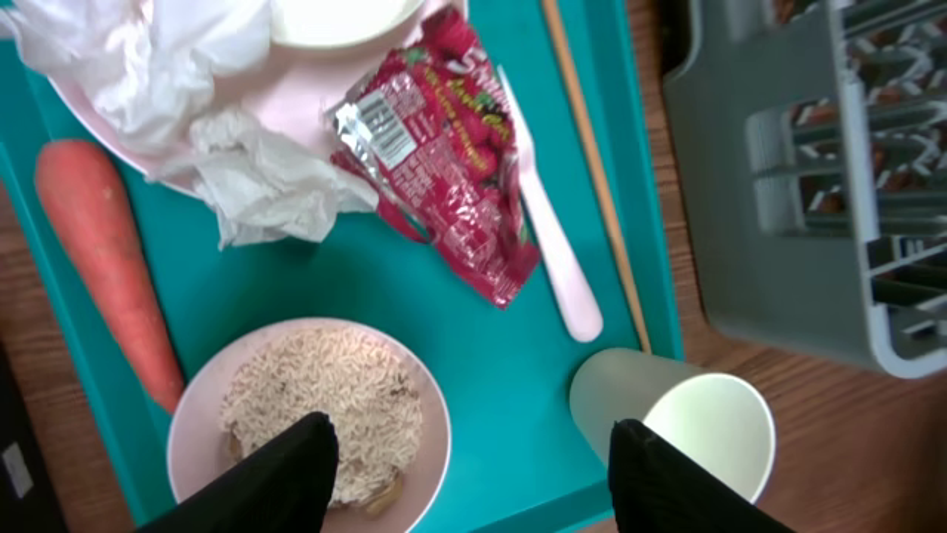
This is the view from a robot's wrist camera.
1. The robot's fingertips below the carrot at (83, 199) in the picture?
yes
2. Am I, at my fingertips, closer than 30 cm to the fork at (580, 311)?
yes
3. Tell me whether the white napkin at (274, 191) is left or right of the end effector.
left
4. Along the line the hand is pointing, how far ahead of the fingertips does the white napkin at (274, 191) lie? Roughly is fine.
0.11 m
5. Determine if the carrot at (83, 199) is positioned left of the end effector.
yes
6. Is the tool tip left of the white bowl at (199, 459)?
no
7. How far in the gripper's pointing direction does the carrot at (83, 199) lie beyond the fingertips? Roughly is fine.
0.12 m
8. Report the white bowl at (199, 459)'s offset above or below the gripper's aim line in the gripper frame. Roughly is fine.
down: 0.10 m
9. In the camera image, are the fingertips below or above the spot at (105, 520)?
above
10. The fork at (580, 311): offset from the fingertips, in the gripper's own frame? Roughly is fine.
right: 0.06 m, down: 0.07 m, forward: 0.17 m
